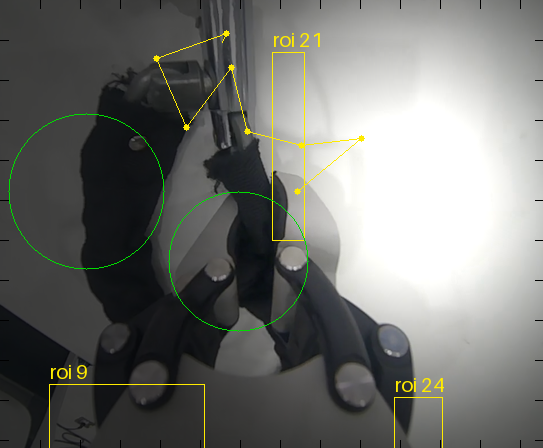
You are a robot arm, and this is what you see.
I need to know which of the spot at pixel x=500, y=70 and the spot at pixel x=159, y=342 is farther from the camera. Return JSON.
{"result": "spot at pixel x=500, y=70"}
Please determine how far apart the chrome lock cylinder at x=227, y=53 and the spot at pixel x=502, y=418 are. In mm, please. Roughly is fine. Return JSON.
{"result_mm": 358}
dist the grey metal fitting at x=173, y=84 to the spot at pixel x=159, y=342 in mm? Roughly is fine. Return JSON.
{"result_mm": 76}
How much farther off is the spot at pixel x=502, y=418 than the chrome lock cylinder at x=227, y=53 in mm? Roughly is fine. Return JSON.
{"result_mm": 166}
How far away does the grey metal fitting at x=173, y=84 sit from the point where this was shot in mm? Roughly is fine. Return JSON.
{"result_mm": 83}
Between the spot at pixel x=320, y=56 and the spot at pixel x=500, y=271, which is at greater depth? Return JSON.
{"result": "spot at pixel x=500, y=271"}
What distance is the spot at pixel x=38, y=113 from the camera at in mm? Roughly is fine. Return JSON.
{"result_mm": 108}
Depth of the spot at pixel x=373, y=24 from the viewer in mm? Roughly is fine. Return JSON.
{"result_mm": 94}
